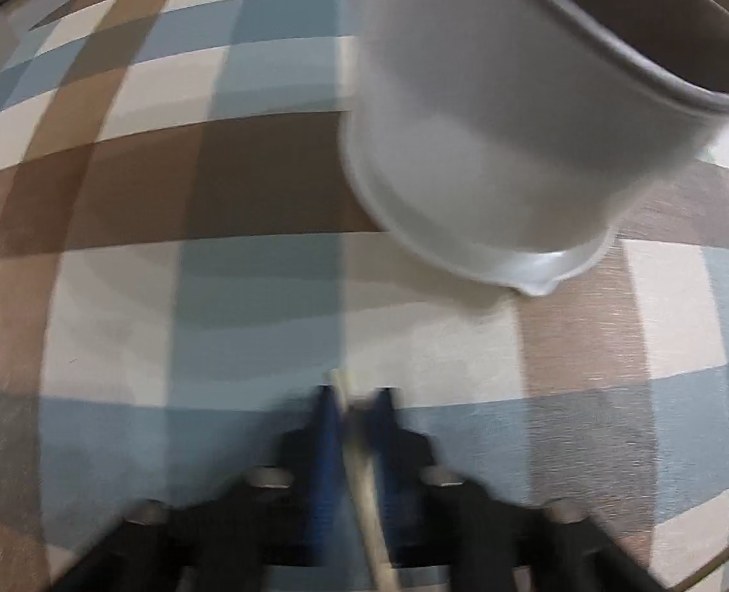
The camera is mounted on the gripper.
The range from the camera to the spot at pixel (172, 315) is 5 inches.
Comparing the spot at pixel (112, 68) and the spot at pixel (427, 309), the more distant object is the spot at pixel (112, 68).
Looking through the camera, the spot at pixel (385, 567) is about 4 inches away.
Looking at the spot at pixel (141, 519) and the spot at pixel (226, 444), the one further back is the spot at pixel (226, 444).
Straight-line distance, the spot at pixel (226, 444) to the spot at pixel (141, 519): 2 inches.
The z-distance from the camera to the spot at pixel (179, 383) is 5 inches.
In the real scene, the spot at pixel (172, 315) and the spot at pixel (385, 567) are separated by 4 inches, point to point.
